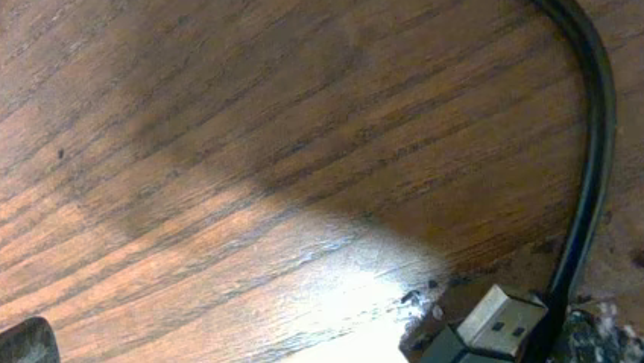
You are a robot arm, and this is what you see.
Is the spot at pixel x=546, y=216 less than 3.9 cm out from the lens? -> No.
